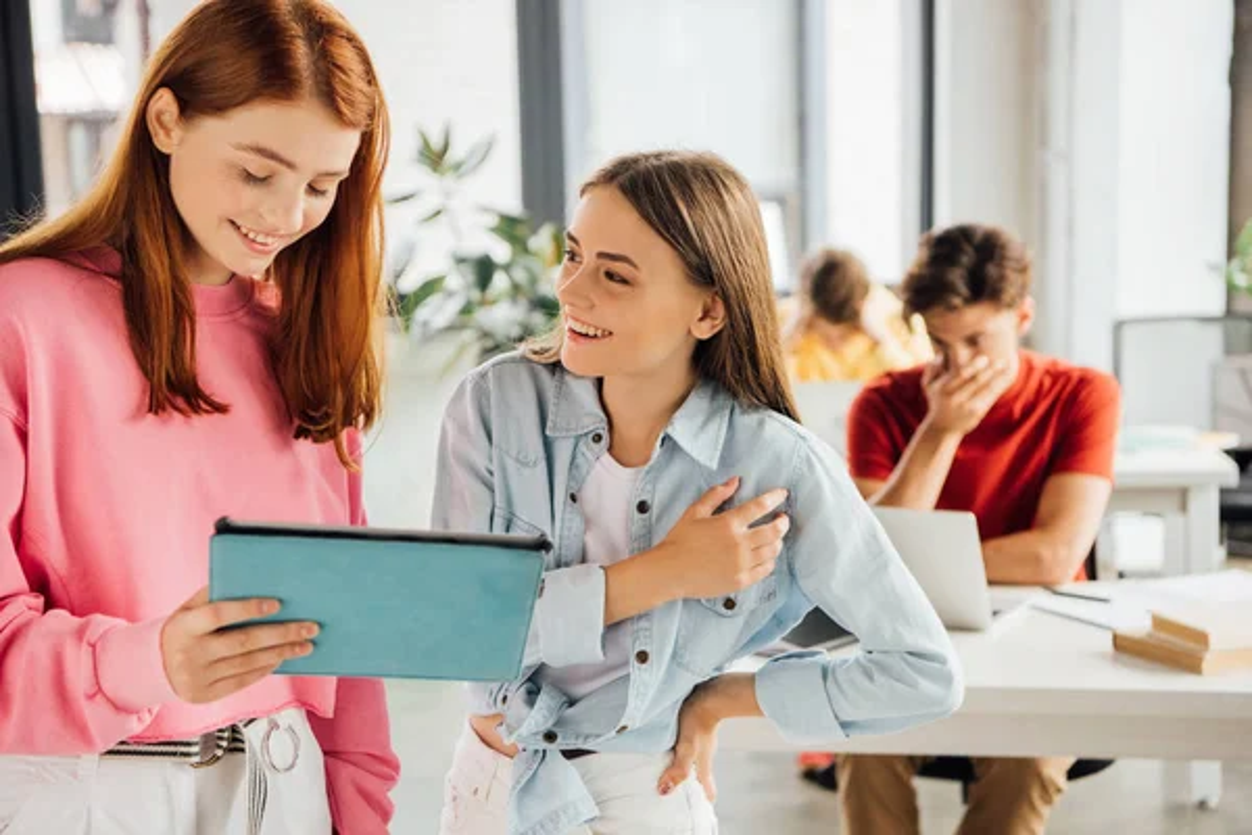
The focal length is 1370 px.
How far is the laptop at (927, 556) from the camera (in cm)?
208.6
